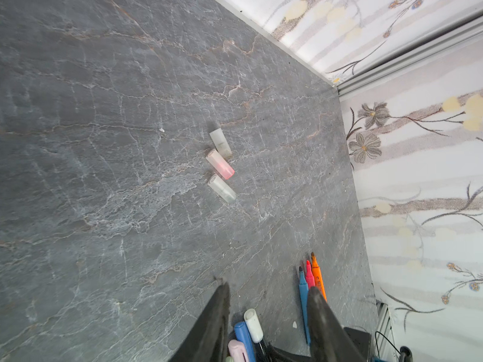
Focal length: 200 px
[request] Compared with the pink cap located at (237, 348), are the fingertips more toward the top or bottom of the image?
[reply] top
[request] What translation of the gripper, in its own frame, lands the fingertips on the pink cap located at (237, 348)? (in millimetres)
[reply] 33 mm to the left, then 165 mm down, then 56 mm forward
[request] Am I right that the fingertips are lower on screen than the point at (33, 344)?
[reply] no
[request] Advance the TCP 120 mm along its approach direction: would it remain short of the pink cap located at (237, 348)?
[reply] no
